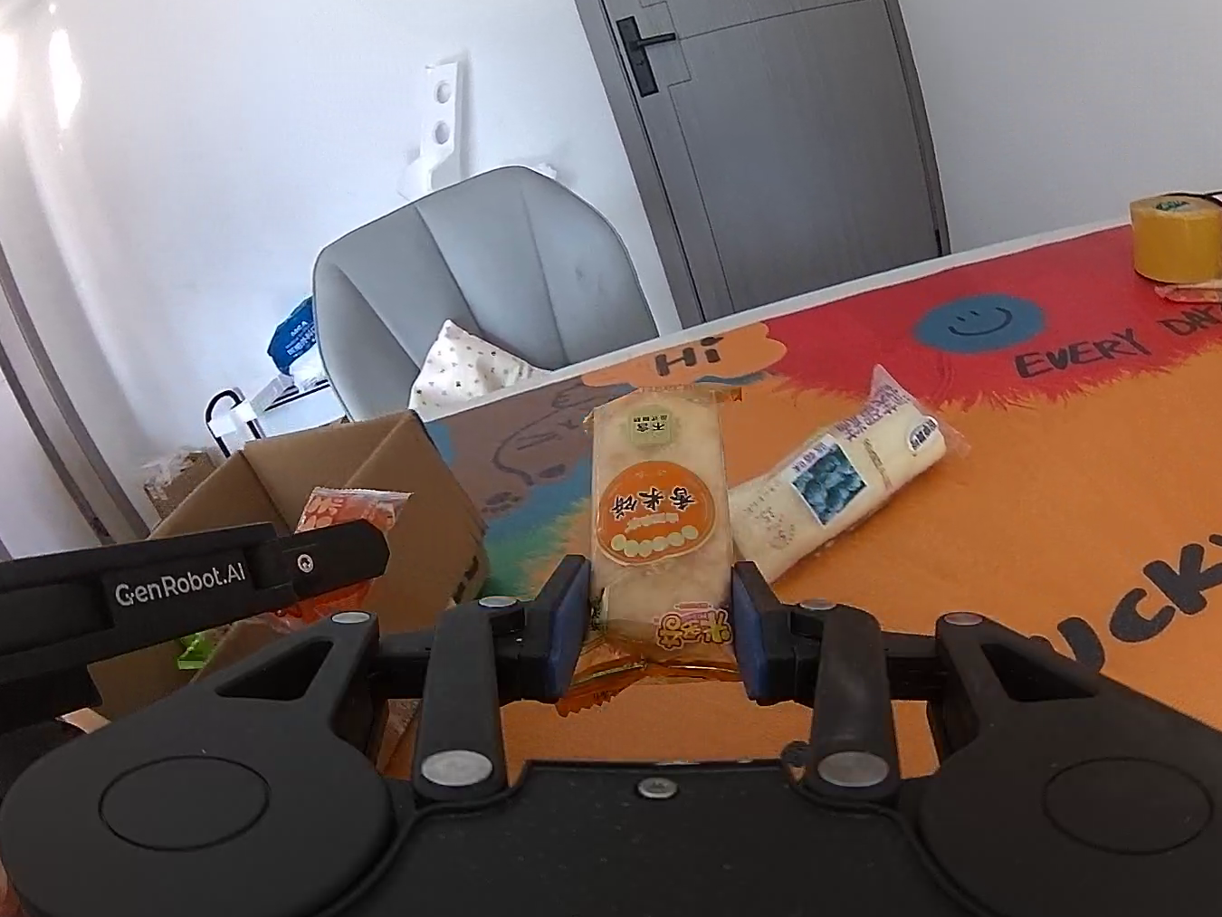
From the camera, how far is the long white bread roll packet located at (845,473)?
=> Around 11.1in.
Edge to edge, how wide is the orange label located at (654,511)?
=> Around 1.0in.
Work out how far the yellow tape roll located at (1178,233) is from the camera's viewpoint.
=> Around 14.1in.
